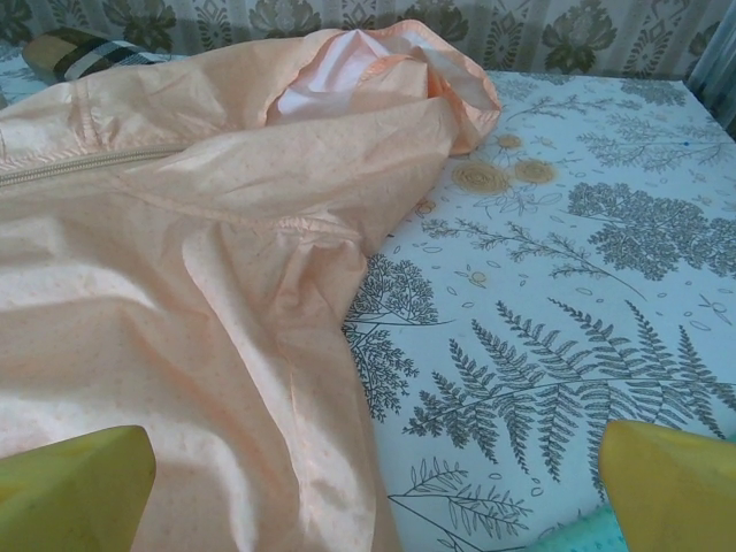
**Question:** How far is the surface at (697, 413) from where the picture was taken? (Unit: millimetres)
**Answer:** The surface at (697, 413) sits about 204 mm away.

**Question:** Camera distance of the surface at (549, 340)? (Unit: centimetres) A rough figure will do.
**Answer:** Roughly 23 cm from the viewpoint.

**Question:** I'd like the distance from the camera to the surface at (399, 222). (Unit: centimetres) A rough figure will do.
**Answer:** Approximately 28 cm.

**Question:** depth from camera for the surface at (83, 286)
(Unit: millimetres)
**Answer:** It's 187 mm away.

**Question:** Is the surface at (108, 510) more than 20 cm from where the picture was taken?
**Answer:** No

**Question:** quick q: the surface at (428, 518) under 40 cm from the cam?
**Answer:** Yes

